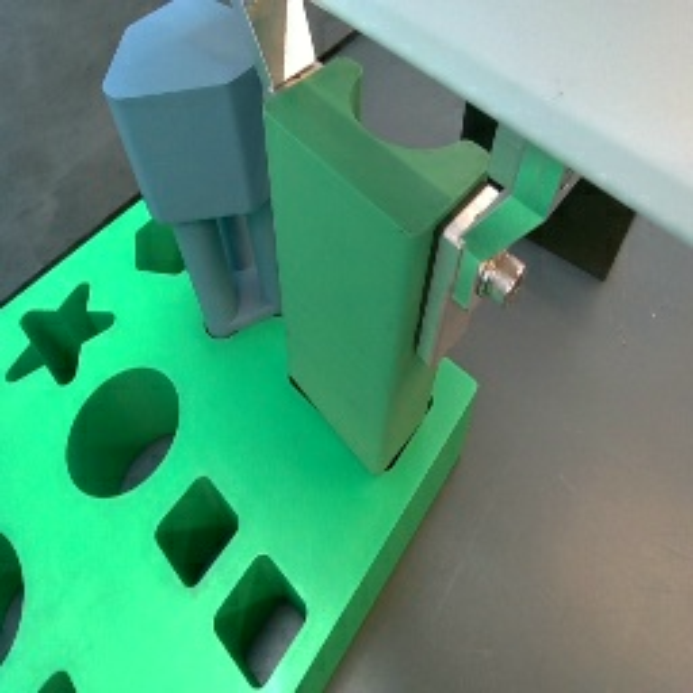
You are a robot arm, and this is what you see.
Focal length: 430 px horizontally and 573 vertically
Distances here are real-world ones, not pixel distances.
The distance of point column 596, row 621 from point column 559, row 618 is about 0.7 inches.
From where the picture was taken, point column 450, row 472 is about 9.1 inches away.
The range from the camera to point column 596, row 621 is 7.6 inches.
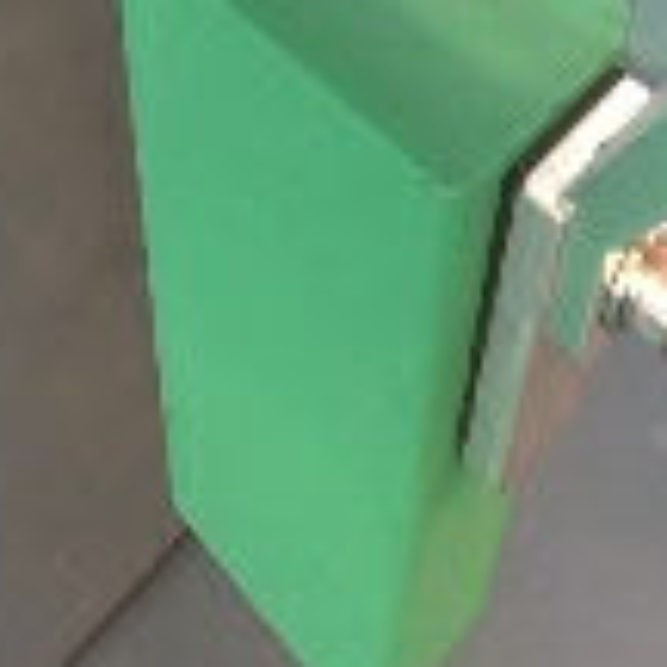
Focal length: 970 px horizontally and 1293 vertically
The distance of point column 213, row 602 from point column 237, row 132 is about 9.2 inches.
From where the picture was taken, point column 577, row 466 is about 15.3 inches away.
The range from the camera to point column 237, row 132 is 5.3 inches.
